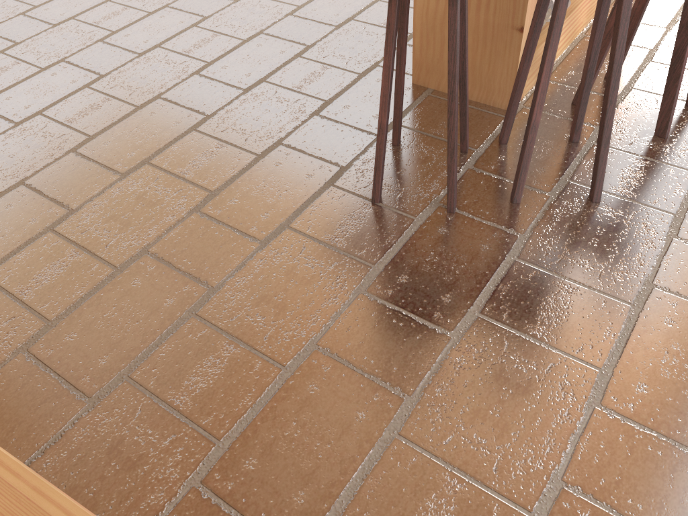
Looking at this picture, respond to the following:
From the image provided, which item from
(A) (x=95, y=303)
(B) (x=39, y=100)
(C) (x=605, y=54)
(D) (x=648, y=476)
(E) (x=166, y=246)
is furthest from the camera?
(B) (x=39, y=100)

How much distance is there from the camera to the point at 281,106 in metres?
2.96

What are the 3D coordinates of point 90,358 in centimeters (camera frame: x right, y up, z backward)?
(-83, -33, -196)

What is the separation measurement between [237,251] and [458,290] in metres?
0.84

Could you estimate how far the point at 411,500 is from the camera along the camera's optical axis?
1.57 m

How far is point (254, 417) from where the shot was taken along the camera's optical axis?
5.80 ft

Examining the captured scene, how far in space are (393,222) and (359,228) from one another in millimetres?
136

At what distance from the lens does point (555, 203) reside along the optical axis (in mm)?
2332

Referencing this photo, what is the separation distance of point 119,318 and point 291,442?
792mm

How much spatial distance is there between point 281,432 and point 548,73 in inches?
57.5

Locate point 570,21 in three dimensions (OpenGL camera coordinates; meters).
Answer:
(1.16, 1.21, -3.05)

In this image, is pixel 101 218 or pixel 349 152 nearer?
pixel 101 218

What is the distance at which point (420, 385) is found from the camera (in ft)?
5.93

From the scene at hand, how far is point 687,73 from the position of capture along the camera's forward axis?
293 centimetres

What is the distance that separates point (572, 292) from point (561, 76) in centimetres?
144

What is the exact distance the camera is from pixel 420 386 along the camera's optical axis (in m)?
1.80

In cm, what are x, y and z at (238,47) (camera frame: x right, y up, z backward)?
(-61, 121, -343)

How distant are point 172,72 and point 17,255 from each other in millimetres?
1420

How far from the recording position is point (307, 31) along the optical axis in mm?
3510

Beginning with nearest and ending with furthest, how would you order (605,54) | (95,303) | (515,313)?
(515,313)
(95,303)
(605,54)

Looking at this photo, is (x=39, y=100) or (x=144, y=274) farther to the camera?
(x=39, y=100)

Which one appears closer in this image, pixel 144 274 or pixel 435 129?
pixel 144 274

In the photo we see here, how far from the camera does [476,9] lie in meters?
2.58
